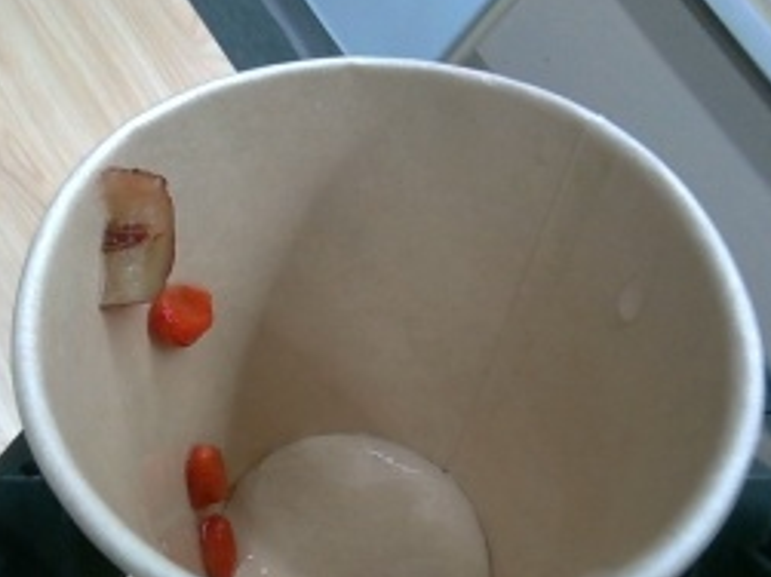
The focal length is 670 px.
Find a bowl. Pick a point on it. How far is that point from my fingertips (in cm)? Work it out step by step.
Where the fingertips would meet: at (342, 394), depth: about 11.2 cm
Bowl: at (456, 256), depth: about 11.4 cm
Forward = object depth - fingertip depth = 11.4 - 11.2 = 0.2 cm
Right of the fingertips: about 1.9 cm
Down from the fingertips: about -2.3 cm
Total distance = sqrt(forward^2 + right^2 + down^2) = sqrt(0.2^2 + 1.9^2 + (-2.3)^2) = 3.0 cm
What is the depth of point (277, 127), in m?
0.094
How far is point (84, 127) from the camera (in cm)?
38.7
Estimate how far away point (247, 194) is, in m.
0.101
